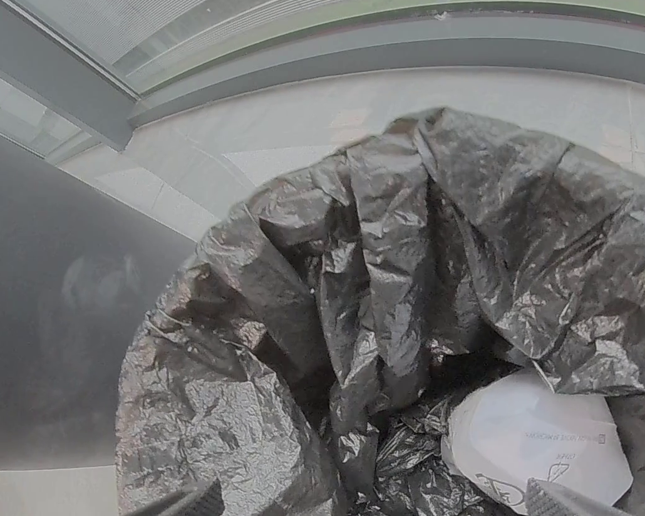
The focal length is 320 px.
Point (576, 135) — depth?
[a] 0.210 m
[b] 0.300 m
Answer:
b
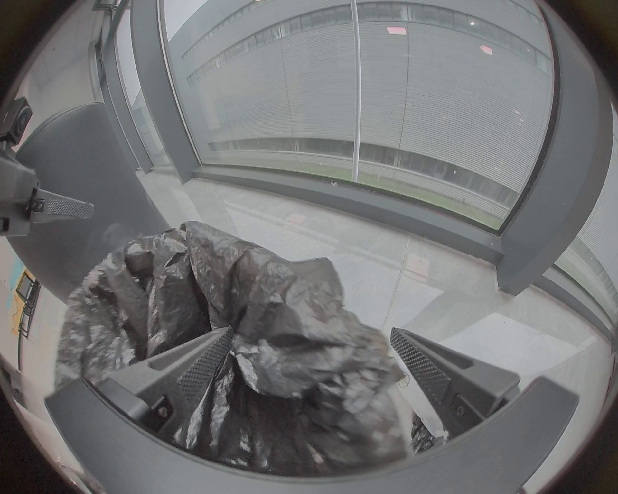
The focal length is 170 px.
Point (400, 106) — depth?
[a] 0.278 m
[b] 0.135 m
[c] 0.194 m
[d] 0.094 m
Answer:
a
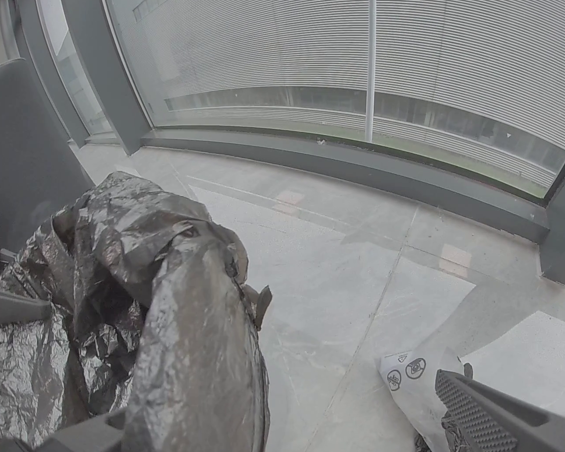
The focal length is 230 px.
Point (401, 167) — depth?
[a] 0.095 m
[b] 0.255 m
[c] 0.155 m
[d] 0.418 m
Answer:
d
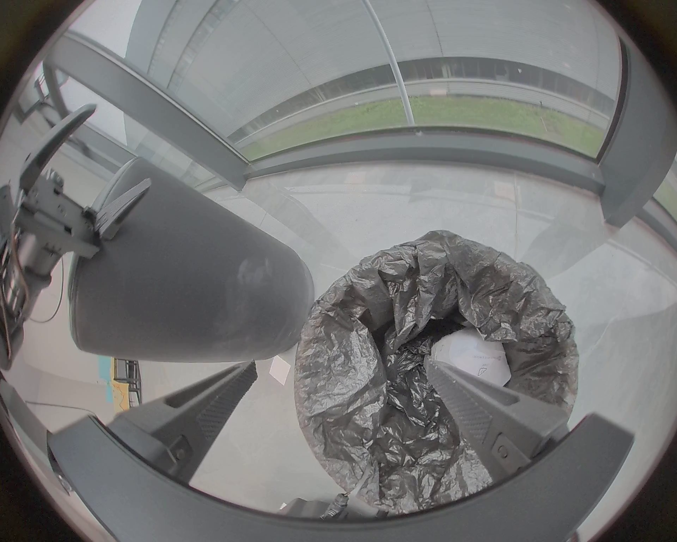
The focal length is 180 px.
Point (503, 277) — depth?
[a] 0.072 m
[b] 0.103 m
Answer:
b
